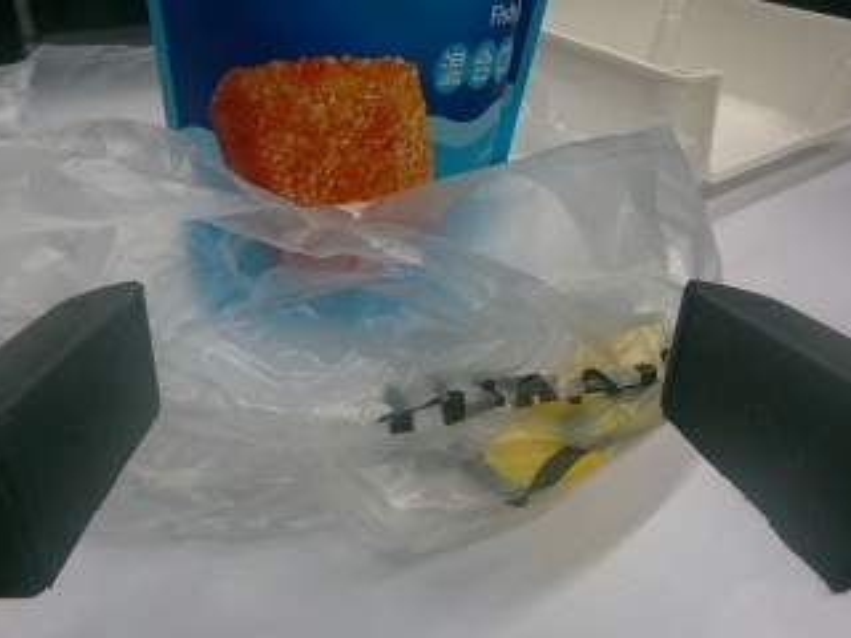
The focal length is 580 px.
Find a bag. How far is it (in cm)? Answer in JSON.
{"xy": [341, 330], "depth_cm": 16.3}
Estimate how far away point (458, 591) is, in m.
0.168
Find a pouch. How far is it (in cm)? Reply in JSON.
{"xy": [341, 81], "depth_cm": 19.0}
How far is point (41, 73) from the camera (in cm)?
22.7
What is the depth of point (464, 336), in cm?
16.7
